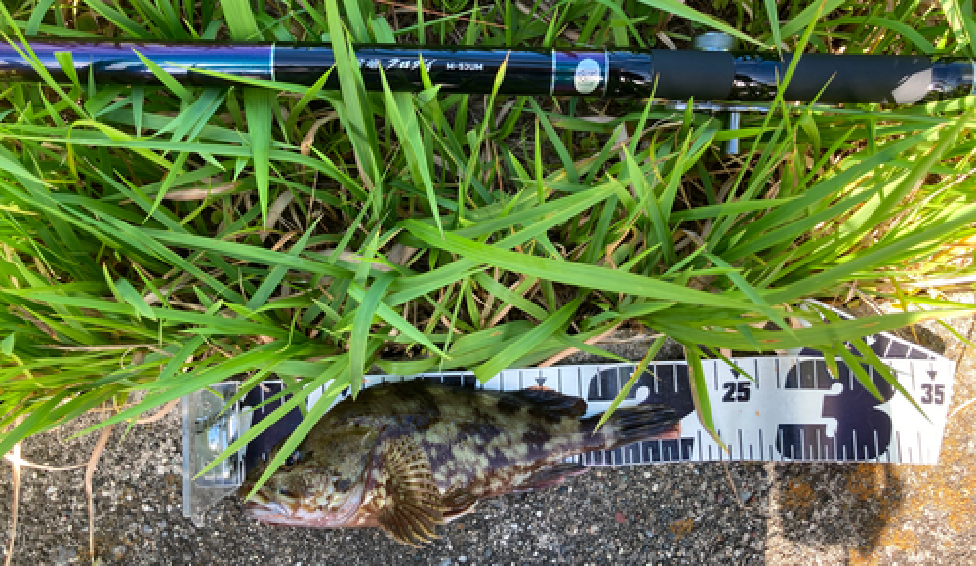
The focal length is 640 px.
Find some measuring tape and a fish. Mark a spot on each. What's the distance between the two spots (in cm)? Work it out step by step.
Measuring tape: pixel (734, 397), depth ~ 33.5 cm
Fish: pixel (438, 453), depth ~ 31.0 cm
Gap across the image ~ 15.6 cm
Depth gap = 33.5 - 31.0 = 2.5 cm
Straight-line distance = sqrt(gap across the image**2 + depth gap**2) = sqrt(15.6**2 + 2.5**2) = 15.8 cm
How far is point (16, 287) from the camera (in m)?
0.274
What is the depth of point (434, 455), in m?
0.310
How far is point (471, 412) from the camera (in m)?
0.319
